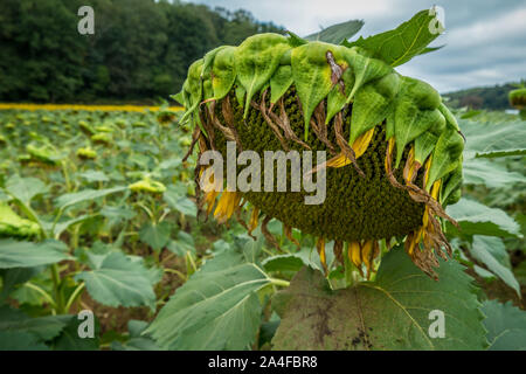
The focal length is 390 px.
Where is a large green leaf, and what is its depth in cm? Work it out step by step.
Location: (380, 311)
Edge pixels: (279, 313), (478, 306)
Apparent span = √((478 − 279)² + (313 − 306)²) = 199 px
Real span ≈ 16.8 cm
Depth = focal length × real span ÷ apparent span = 390 × 16.8 ÷ 199 = 32.9 cm
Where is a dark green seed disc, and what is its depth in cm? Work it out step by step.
Location: (341, 187)
Edge pixels: (217, 115), (414, 229)
Apparent span = √((414 − 217)² + (229 − 115)²) = 228 px
Real span ≈ 18.5 cm
Depth = focal length × real span ÷ apparent span = 390 × 18.5 ÷ 228 = 31.6 cm
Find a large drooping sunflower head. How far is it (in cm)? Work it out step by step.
Location: (340, 123)
Edge pixels: (191, 67), (450, 219)
Apparent span = √((450 − 191)² + (219 − 67)²) = 300 px
Real span ≈ 22.1 cm
Depth = focal length × real span ÷ apparent span = 390 × 22.1 ÷ 300 = 28.7 cm
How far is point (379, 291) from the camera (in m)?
0.350
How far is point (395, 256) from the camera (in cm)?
36.1
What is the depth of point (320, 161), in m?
0.300
